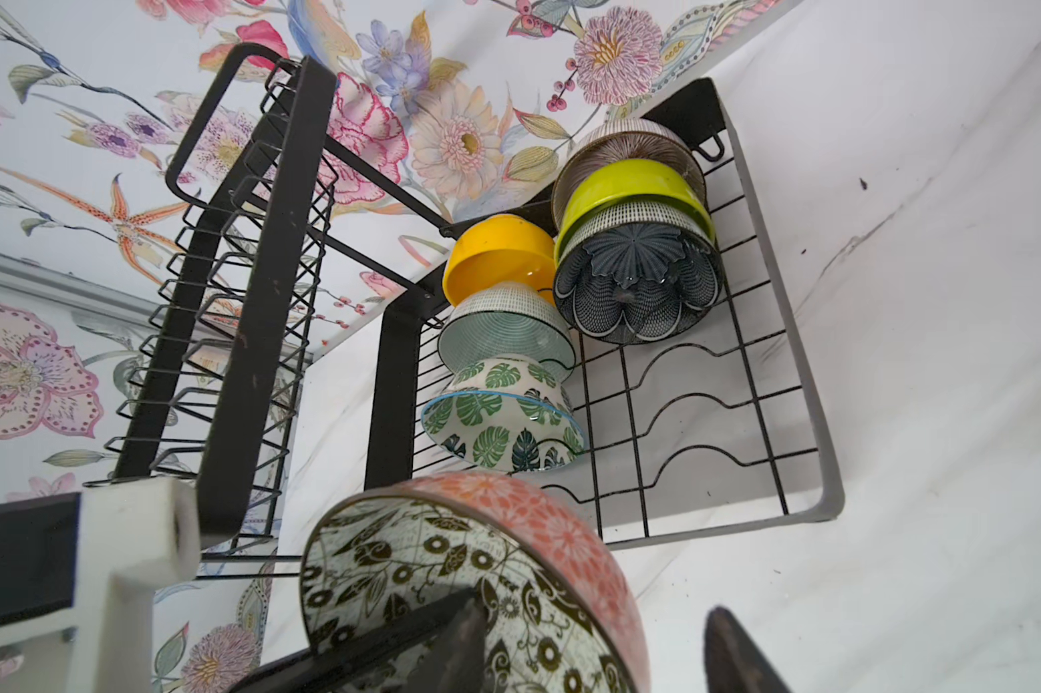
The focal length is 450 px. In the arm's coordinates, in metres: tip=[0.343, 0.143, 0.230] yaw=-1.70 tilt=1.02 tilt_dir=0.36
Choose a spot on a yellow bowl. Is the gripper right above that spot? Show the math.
Yellow bowl: pixel (500, 255)
Where the gripper would land: (623, 630)
Offset right in the picture ≈ -0.168 m
Offset up in the picture ≈ 0.232 m
Picture right, in the arm's axes = (cos(yaw), sin(yaw)) = (cos(-1.70), sin(-1.70)) = (-0.129, -0.992)
Picture up, in the arm's axes = (-sin(yaw), cos(yaw)) = (0.992, -0.129)
Move = offset right · picture right + offset up · picture up = -0.168 · (-0.129, -0.992) + 0.232 · (0.992, -0.129) = (0.252, 0.137) m
New position = tip + move = (0.343, 0.143) + (0.252, 0.137) = (0.595, 0.280) m
Length of the move = √(0.252² + 0.137²) = 0.287 m
Lined up (within 0.02 m)? 0.287 ≥ 0.02, so no
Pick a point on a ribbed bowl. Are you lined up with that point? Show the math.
Ribbed bowl: pixel (623, 145)
Where the gripper would land: (623, 630)
Offset right in the picture ≈ -0.048 m
Offset up in the picture ≈ 0.258 m
Picture right, in the arm's axes = (cos(yaw), sin(yaw)) = (cos(-1.70), sin(-1.70)) = (-0.129, -0.992)
Picture up, in the arm's axes = (-sin(yaw), cos(yaw)) = (0.992, -0.129)
Move = offset right · picture right + offset up · picture up = -0.048 · (-0.129, -0.992) + 0.258 · (0.992, -0.129) = (0.262, 0.014) m
New position = tip + move = (0.343, 0.143) + (0.262, 0.014) = (0.605, 0.157) m
Length of the move = √(0.262² + 0.014²) = 0.262 m
Lined up (within 0.02 m)? 0.262 ≥ 0.02, so no
